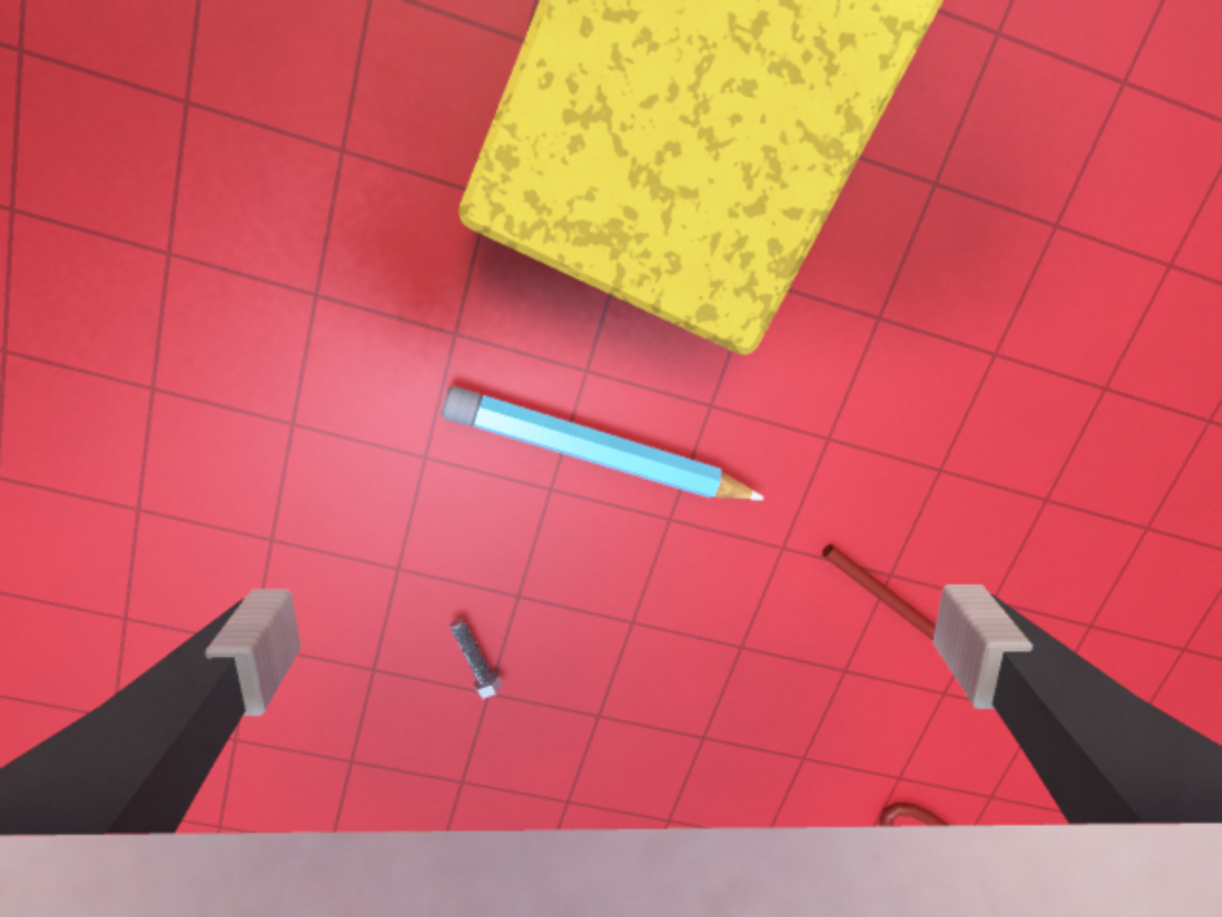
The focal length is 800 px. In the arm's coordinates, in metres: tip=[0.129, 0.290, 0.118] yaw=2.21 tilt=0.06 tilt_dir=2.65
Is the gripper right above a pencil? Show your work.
Pencil: pixel (589, 446)
Where the gripper would land: (590, 422)
Gap right in the image ≈ 0.000 m
Gap up in the image ≈ -0.004 m
Image right, in the arm's axes = (cos(yaw), sin(yaw)) = (cos(2.21), sin(2.21)) = (-0.597, 0.803)
Image up, in the arm's axes = (-sin(yaw), cos(yaw)) = (-0.803, -0.597)
Move = gap right · image right + gap up · image up = 0.000 · (-0.597, 0.803) + (-0.004) · (-0.803, -0.597) = (0.003, 0.002) m
Goal = tip + move = (0.129, 0.290) + (0.003, 0.002) = (0.132, 0.292) m
Distance to move = √(0.003² + 0.002²) = 0.004 m
Lined up (within 0.02 m)? 0.004 < 0.02, so yes
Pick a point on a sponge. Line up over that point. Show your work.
Sponge: pixel (688, 146)
Where the gripper would land: (590, 422)
Gap right in the image ≈ 0.020 m
Gap up in the image ≈ 0.074 m
Image right, in the arm's axes = (cos(yaw), sin(yaw)) = (cos(2.21), sin(2.21)) = (-0.597, 0.803)
Image up, in the arm's axes = (-sin(yaw), cos(yaw)) = (-0.803, -0.597)
Move = gap right · image right + gap up · image up = 0.020 · (-0.597, 0.803) + 0.074 · (-0.803, -0.597) = (-0.071, -0.028) m
Goal = tip + move = (0.129, 0.290) + (-0.071, -0.028) = (0.058, 0.262) m
Distance to move = √((-0.071)² + (-0.028)²) = 0.076 m
Lined up to begin with (within 0.02 m)? 0.076 ≥ 0.02, so no
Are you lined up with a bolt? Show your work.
Bolt: pixel (476, 660)
Where the gripper would land: (590, 422)
Gap right in the image ≈ -0.035 m
Gap up in the image ≈ -0.075 m
Image right, in the arm's axes = (cos(yaw), sin(yaw)) = (cos(2.21), sin(2.21)) = (-0.597, 0.803)
Image up, in the arm's axes = (-sin(yaw), cos(yaw)) = (-0.803, -0.597)
Move = gap right · image right + gap up · image up = -0.035 · (-0.597, 0.803) + (-0.075) · (-0.803, -0.597) = (0.081, 0.017) m
Goal = tip + move = (0.129, 0.290) + (0.081, 0.017) = (0.210, 0.307) m
Distance to move = √(0.081² + 0.017²) = 0.083 m
Lined up (within 0.02 m)? 0.083 ≥ 0.02, so no
